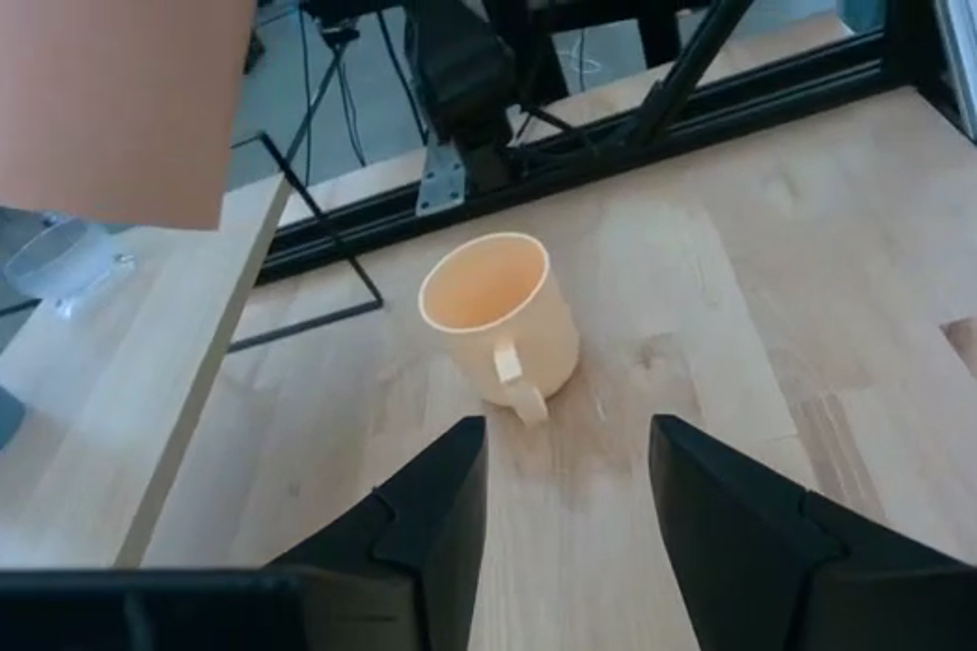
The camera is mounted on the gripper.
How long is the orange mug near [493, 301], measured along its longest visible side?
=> 11.4 cm
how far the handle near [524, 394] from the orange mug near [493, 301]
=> 9.7 cm
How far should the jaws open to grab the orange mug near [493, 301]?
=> 7.7 cm
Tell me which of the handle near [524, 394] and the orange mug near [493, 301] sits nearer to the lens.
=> The handle
